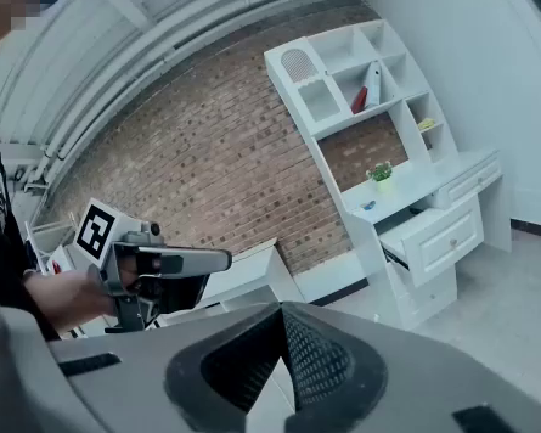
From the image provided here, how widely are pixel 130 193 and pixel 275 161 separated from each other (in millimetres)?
1417

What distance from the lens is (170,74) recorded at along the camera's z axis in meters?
1.325

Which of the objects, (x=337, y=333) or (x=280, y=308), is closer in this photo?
(x=337, y=333)

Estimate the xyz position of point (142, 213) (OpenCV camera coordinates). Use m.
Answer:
(-1.213, -0.027, 1.571)

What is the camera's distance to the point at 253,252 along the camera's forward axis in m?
1.371

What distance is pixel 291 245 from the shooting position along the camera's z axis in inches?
58.29

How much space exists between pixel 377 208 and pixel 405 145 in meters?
0.767

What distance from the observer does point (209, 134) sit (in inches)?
54.94

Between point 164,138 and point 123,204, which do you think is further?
point 123,204

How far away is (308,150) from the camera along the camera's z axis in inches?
52.90

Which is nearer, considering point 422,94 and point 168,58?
point 422,94

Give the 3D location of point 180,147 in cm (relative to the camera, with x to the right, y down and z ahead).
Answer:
(-76.8, -57.8, 143.4)

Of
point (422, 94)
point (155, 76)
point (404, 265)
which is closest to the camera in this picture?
point (404, 265)

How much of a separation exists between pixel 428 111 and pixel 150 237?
1734mm

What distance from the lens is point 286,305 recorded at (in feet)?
0.338

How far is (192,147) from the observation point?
142.6 cm

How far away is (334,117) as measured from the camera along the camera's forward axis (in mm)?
988

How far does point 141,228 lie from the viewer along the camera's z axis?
22.2 centimetres

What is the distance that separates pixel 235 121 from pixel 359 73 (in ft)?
3.305

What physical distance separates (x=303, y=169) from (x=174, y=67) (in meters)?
1.520

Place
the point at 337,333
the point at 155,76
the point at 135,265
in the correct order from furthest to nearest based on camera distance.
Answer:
1. the point at 155,76
2. the point at 135,265
3. the point at 337,333

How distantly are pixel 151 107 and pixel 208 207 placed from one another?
3.592 feet

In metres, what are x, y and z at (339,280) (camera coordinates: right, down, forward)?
(0.588, 0.551, 1.458)
